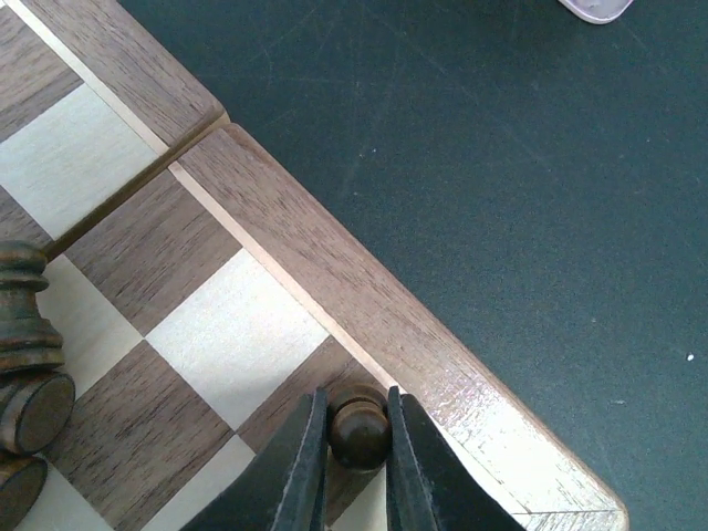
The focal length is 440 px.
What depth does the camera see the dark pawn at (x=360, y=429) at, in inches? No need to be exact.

3

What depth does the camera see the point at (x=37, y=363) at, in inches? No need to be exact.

3

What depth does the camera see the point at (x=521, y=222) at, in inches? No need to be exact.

6

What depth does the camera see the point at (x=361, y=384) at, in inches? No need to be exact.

4

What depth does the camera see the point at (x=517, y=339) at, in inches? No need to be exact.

5

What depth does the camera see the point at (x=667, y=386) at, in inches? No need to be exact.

5

